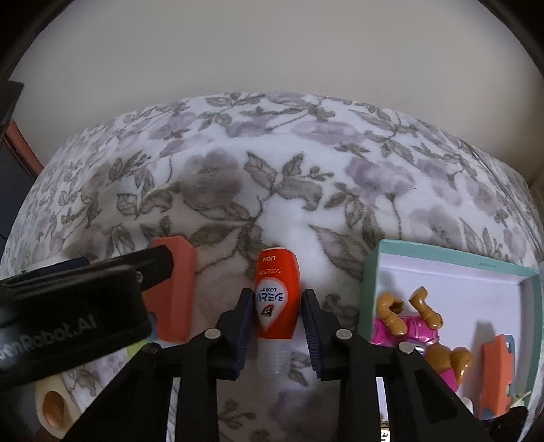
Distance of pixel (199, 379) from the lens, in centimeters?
The depth is 5.3 cm.
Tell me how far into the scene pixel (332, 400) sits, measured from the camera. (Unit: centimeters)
I'd estimate 9.7 cm.
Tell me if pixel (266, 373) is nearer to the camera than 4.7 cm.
no
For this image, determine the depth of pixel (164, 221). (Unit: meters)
0.159 m or so.
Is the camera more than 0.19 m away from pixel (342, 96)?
yes
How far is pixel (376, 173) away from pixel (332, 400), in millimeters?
They're about 184 mm apart.
